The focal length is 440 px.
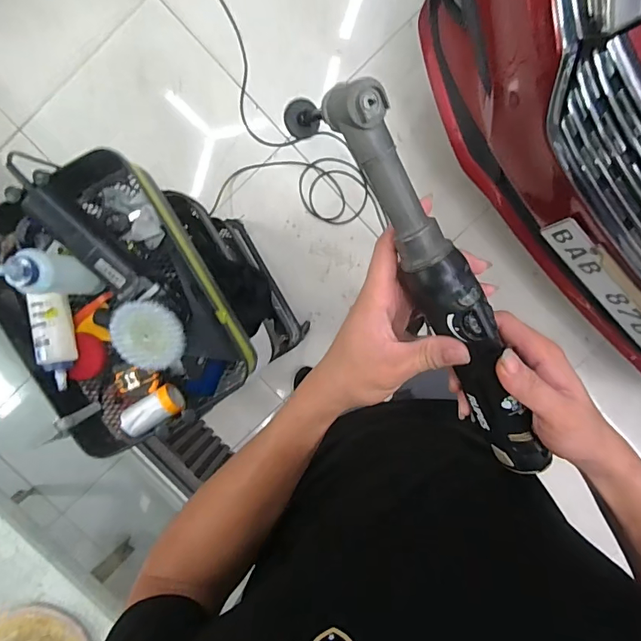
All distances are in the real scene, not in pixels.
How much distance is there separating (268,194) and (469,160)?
0.64 metres

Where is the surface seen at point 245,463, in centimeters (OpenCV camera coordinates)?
(-6.3, 12.3, 37.1)

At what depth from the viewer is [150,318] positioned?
2.130ft

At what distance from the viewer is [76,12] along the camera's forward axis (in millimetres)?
1496

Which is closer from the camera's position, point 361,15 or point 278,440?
point 278,440

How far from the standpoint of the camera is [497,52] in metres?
0.84

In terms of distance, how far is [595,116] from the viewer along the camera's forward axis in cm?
68.9

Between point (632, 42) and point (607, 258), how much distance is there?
0.38 metres

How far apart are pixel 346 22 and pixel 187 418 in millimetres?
1333

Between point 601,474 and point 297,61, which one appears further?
point 297,61

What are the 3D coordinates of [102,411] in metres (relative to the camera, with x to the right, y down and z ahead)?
(-0.384, 0.163, 0.791)

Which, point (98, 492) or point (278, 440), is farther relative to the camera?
point (98, 492)

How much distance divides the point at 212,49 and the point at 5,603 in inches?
60.44

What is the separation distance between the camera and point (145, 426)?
2.456 feet

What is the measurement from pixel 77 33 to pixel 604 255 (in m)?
1.69

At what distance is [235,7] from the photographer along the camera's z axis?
1439mm

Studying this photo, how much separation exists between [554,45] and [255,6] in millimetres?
1065

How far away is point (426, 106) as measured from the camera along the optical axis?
1442 millimetres

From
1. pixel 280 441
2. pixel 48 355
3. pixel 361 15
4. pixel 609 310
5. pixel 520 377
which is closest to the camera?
pixel 520 377

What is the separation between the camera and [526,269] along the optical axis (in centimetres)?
139.5

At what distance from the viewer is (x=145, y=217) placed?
74.8 cm

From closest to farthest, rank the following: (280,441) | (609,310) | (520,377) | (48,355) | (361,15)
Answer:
(520,377) → (280,441) → (48,355) → (609,310) → (361,15)

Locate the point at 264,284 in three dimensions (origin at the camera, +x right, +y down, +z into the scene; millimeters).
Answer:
(-114, -73, 920)
